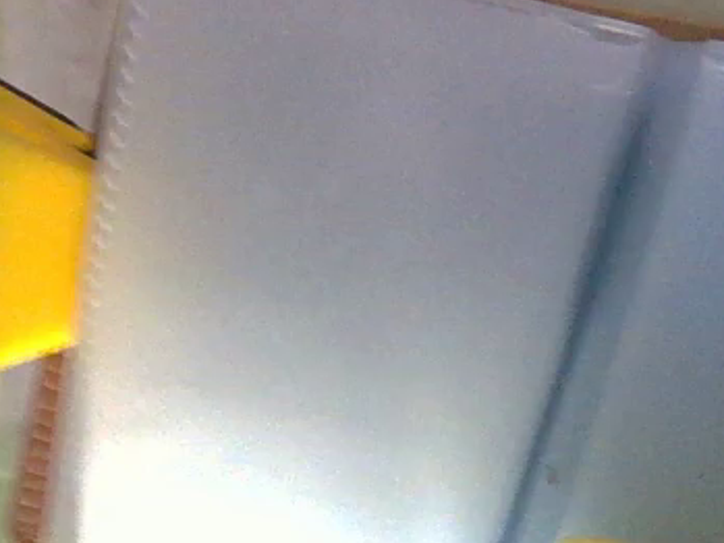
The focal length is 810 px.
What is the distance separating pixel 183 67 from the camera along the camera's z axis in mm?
93

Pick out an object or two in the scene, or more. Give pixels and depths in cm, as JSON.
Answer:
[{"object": "pale inner sleeve", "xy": [332, 287], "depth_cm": 9.6}]

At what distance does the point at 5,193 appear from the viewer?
0.322 ft

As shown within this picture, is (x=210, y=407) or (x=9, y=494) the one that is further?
(x=9, y=494)

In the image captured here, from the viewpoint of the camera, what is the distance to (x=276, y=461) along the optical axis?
0.327ft

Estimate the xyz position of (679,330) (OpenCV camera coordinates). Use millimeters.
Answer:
(33, 6, 88)

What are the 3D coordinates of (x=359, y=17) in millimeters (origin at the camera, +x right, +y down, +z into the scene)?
(0, -29, 91)

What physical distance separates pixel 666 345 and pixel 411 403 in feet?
0.096

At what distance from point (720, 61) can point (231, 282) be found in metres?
0.058

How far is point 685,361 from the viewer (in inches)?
3.49

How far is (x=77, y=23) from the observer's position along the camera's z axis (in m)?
0.210

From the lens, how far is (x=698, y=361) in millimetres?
88

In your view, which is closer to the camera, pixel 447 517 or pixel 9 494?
pixel 447 517

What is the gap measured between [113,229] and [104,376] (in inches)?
0.73

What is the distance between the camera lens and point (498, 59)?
0.092 m

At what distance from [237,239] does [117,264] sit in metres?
0.015

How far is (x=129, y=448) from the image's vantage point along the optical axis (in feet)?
0.326
